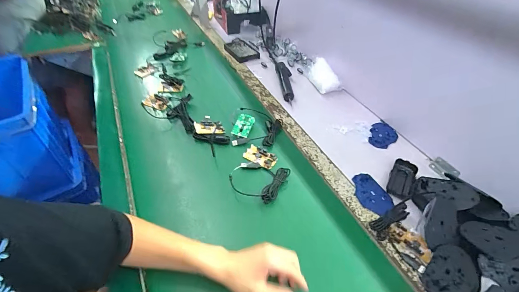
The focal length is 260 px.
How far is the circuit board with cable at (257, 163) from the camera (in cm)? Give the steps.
Opposite edges: (231, 171), (276, 197)
True size across the view ≈ 12.0 cm
Size in pixels = √((276 − 231)² + (197 − 171)²) = 52 px
Depth = focal length × true size / size in pixels = 260 × 12.0 / 52 = 60.0 cm
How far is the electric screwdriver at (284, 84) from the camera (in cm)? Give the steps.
Opposite edges: (280, 61), (291, 101)
True size across the view ≈ 13.6 cm
Size in pixels = √((291 − 280)² + (101 − 61)²) = 41 px
Depth = focal length × true size / size in pixels = 260 × 13.6 / 41 = 86.2 cm
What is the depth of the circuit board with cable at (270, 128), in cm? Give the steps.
Opposite edges: (232, 145), (282, 121)
True size across the view ≈ 15.2 cm
Size in pixels = √((282 − 232)² + (145 − 121)²) = 55 px
Depth = focal length × true size / size in pixels = 260 × 15.2 / 55 = 71.9 cm
